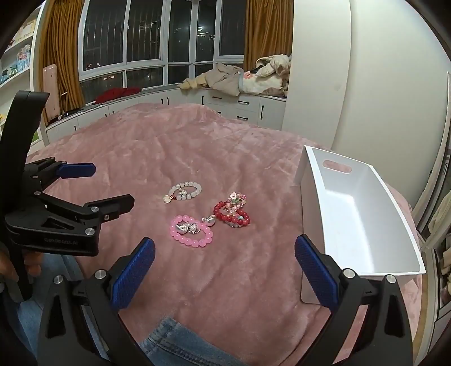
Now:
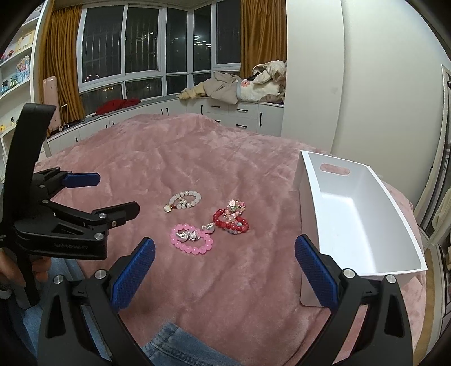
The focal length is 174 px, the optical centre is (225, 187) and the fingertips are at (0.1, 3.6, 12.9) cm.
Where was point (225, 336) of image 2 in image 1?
[224, 331]
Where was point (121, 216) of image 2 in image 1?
[114, 210]
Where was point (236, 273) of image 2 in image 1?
[236, 268]
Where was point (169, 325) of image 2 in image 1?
[168, 320]
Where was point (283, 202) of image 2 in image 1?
[284, 196]
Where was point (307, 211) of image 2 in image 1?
[310, 207]
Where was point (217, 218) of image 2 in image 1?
[217, 210]
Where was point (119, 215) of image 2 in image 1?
[113, 209]
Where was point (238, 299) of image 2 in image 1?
[238, 295]
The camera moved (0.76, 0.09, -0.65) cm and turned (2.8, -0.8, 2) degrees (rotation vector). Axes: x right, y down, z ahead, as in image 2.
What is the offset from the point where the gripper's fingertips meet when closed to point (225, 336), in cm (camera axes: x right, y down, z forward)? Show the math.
Match in image 1: (224, 331)
Lens distortion: too large to triangulate
Depth by eye ≈ 15.1 cm
Right of the camera ≈ 0.0 cm
Down from the camera ≈ 18.0 cm
From the fingertips = (right, down, depth) − fingertips = (0.0, 18.0, 15.1) − (0.1, 3.6, 12.9) = (-0.1, 14.4, 2.2) cm
Is that point where the fingertips would close? no
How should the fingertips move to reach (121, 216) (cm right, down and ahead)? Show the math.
Match in image 1: (114, 210)
Lens distortion: too large to triangulate
Depth by eye ≈ 13.0 cm
Right of the camera ≈ -9.1 cm
Down from the camera ≈ 2.6 cm
From the fingertips = (right, down, depth) − fingertips = (-9.1, 2.6, 13.0) − (0.1, 3.6, 12.9) = (-9.2, -1.0, 0.1) cm
Is that point where the fingertips would close? no
